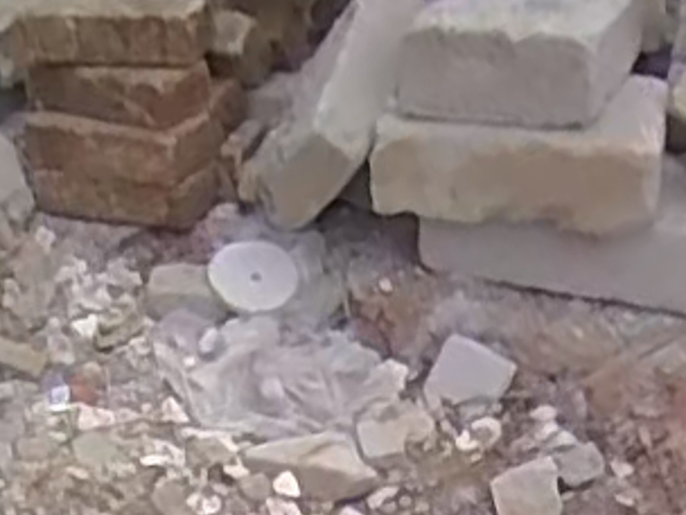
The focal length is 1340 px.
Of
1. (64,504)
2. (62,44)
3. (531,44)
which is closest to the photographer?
(64,504)

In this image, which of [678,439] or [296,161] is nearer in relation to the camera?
[678,439]

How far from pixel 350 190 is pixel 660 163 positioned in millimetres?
350

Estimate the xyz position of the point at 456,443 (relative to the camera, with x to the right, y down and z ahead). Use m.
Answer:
(0.114, 0.188, 1.360)

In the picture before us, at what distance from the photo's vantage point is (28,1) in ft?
6.389

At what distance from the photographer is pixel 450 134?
137.5cm

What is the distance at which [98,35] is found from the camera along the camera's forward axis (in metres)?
1.519

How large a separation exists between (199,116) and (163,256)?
0.581ft

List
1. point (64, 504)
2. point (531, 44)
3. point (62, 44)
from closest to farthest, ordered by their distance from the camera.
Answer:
point (64, 504) → point (531, 44) → point (62, 44)

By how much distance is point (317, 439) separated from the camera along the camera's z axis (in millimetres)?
1358

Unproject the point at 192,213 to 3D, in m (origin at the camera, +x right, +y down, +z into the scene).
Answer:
(-0.188, -0.055, 1.674)

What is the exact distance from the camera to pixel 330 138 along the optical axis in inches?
56.64

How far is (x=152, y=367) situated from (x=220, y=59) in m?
0.437

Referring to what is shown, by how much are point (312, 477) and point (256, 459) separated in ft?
0.215

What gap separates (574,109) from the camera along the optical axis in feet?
4.453

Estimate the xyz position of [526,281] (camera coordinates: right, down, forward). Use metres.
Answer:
(0.200, 0.026, 1.485)

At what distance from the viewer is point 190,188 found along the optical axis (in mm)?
1650

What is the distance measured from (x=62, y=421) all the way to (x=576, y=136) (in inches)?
23.26

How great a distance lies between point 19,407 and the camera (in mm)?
1341

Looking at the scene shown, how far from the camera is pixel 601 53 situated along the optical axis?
4.550 feet

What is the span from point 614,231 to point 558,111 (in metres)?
0.146

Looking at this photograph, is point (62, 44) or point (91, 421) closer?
point (91, 421)

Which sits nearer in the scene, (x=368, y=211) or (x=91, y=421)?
(x=91, y=421)
